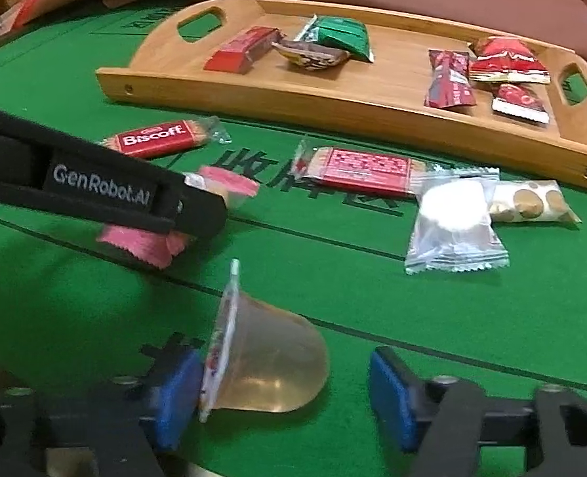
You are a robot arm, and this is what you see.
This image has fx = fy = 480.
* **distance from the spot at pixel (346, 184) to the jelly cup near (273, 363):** 144 mm
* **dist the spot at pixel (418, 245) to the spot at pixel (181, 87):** 202 mm
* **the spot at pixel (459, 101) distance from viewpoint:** 297 mm
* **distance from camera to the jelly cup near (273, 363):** 131 mm
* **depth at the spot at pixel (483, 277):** 211 mm
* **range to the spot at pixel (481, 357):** 177 mm
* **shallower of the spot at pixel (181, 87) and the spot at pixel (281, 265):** the spot at pixel (281, 265)
